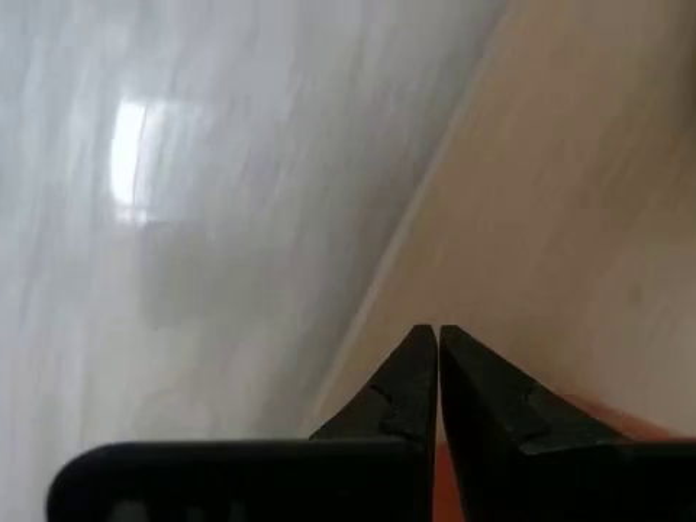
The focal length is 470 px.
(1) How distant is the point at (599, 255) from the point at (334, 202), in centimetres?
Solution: 9.9
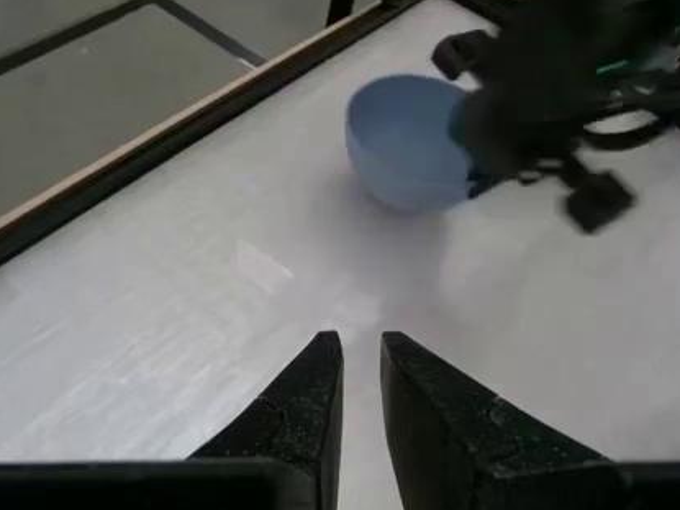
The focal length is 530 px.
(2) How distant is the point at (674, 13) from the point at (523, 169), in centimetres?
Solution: 10.9
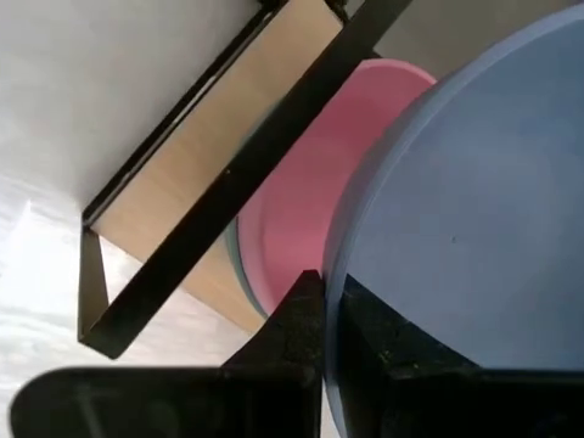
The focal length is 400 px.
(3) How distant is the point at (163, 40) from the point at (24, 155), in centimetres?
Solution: 11.2
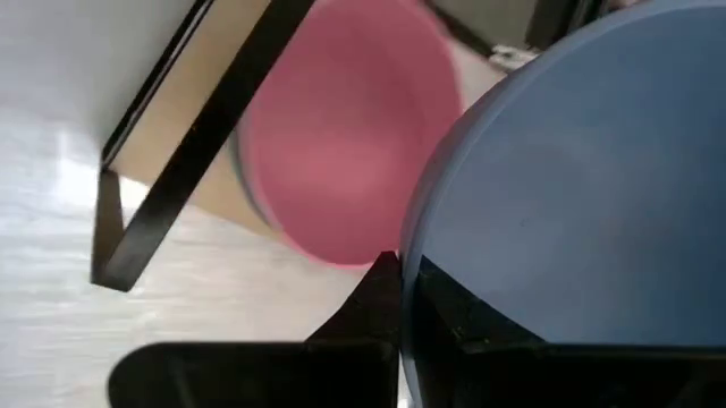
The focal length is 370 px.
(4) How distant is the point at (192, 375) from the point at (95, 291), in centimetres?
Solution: 30.9
